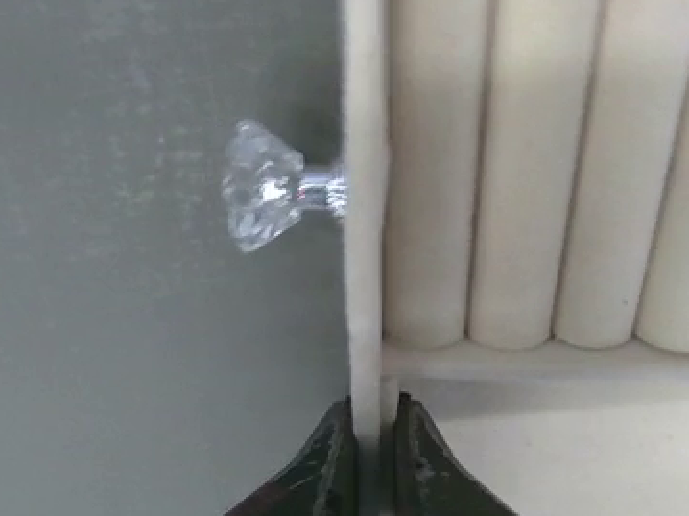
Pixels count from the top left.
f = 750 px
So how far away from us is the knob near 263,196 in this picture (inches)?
5.2

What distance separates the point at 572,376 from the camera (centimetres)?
12.9

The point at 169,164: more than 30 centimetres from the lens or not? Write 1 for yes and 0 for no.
0

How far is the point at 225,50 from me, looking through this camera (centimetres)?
12.1

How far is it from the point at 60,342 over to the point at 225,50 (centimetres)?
6.6

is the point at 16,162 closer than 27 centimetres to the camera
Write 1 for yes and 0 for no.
1

